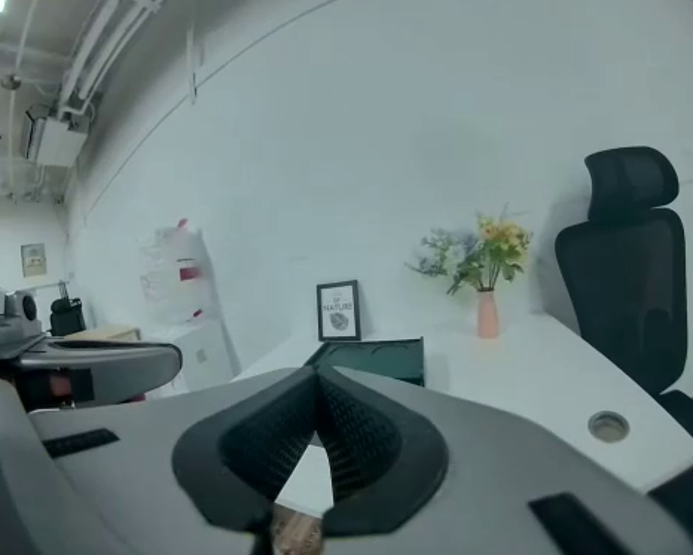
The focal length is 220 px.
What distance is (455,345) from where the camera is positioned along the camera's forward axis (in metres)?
0.59

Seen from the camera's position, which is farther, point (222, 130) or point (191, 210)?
point (191, 210)

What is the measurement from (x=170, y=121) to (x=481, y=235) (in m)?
1.71

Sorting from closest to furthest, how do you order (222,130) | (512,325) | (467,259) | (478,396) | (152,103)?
1. (478,396)
2. (467,259)
3. (512,325)
4. (222,130)
5. (152,103)

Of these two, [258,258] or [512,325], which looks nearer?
[512,325]

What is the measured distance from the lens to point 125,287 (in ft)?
4.65

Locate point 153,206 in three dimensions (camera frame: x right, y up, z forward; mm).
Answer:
(-1247, 446, 1102)

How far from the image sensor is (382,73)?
0.61m

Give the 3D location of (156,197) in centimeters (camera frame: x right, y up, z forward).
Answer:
(-120.2, 49.6, 107.7)

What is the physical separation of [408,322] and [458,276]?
0.27 meters

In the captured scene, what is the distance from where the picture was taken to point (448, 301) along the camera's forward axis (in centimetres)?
71.0

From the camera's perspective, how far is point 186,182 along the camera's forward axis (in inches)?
38.19

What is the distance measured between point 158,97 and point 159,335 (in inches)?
63.65

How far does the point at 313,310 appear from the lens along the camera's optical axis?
0.86 metres

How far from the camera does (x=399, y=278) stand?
746mm

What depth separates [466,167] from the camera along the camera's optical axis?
618mm

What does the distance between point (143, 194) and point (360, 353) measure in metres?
1.73

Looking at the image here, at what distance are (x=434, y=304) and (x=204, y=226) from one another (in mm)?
1085

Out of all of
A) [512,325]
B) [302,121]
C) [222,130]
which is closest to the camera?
[512,325]

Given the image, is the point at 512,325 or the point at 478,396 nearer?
the point at 478,396

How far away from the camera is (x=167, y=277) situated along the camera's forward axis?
0.82m

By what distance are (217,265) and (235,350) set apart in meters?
0.44

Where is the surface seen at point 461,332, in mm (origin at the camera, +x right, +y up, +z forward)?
(347, -168, 652)
